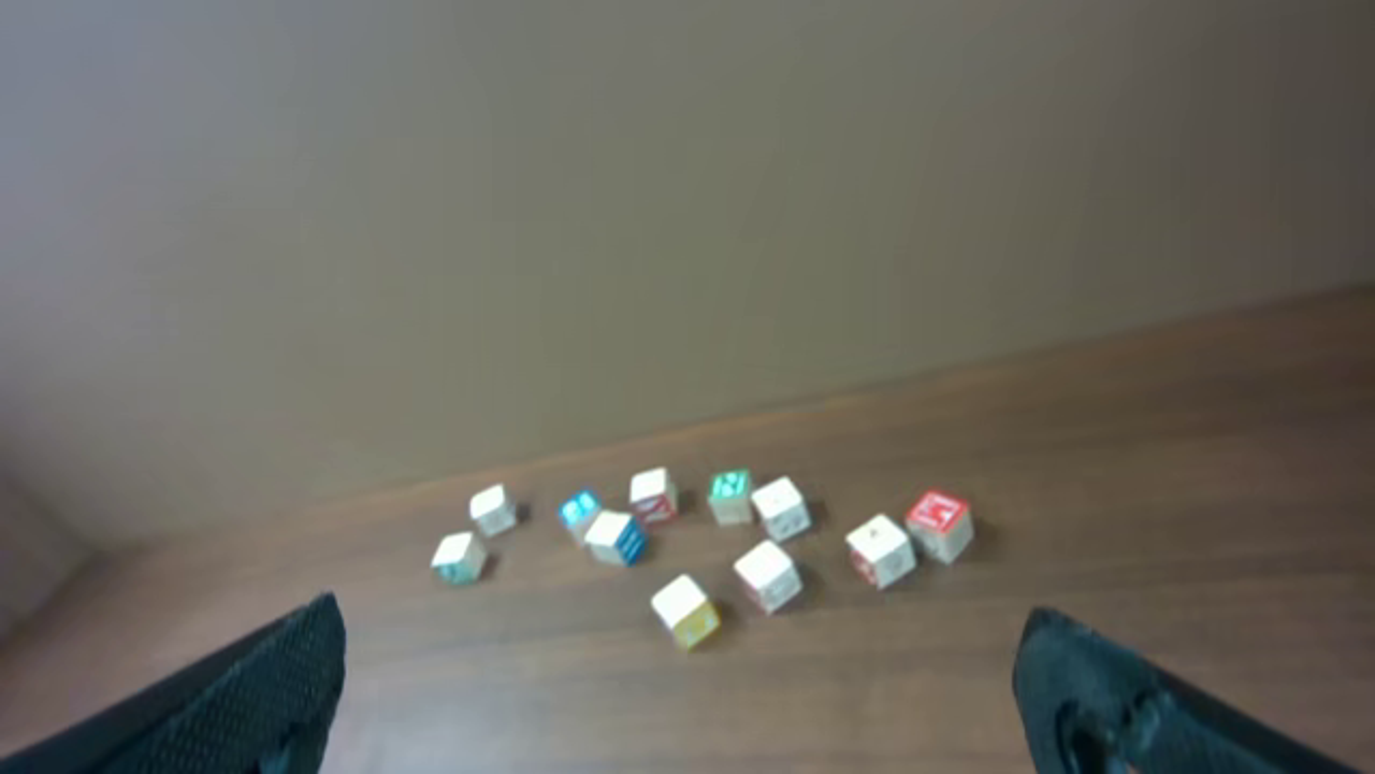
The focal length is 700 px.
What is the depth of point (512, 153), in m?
0.554
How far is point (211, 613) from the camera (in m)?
0.710
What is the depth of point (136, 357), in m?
0.732
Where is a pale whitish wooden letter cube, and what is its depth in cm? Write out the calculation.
Location: (881, 545)
Edge pixels: (863, 523), (896, 576)
Size in the image = √((896 - 863)² + (576 - 523)²) = 62 px
Real size ≈ 3.9 cm
Depth = focal length × real size / size in the image = 700 × 3.9 / 62 = 44.0 cm
